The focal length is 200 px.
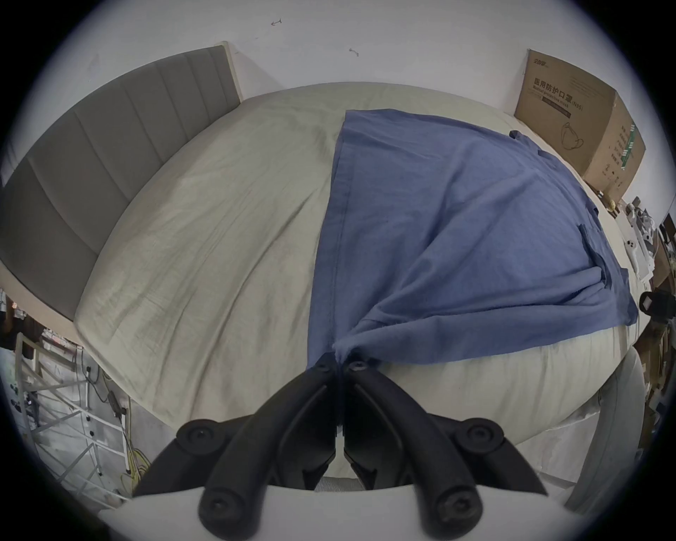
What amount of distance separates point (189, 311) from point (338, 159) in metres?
0.25

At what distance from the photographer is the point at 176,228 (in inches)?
8.20

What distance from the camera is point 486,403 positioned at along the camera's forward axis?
9.7 centimetres

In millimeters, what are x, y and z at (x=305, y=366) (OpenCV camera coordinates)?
(-22, 64, 123)

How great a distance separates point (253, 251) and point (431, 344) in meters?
0.17

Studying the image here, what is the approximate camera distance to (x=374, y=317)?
0.13m

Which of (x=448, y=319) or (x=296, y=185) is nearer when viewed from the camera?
(x=448, y=319)

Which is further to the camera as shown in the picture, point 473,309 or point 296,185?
point 296,185

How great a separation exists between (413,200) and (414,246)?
2.45 inches

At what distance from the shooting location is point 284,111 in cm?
41.4

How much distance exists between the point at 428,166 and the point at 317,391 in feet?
0.92

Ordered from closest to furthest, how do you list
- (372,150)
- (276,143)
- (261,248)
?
(261,248)
(372,150)
(276,143)

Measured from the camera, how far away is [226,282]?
0.523 ft

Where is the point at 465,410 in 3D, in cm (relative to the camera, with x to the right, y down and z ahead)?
(8.8, 9.5, 9.7)

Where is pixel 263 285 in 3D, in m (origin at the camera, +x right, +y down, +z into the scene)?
(-0.061, 0.012, 0.155)

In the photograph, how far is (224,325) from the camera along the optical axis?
0.455 feet

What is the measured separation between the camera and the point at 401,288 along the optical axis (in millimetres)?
147

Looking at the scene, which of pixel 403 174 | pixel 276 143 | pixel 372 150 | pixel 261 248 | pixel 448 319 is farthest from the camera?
pixel 276 143

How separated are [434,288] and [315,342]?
0.10 metres

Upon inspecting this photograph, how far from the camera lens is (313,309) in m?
0.14

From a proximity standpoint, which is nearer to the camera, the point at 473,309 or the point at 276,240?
the point at 473,309

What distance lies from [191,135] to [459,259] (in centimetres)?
81.9

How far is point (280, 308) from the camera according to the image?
0.14m
